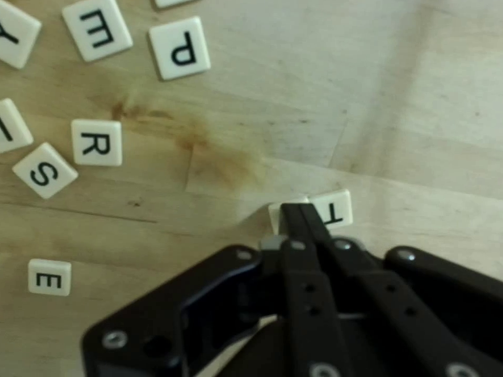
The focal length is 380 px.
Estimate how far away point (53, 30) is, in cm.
13.7
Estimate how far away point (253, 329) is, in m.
0.123
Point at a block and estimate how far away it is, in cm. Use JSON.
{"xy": [177, 37], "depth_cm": 13.8}
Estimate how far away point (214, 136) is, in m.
0.160
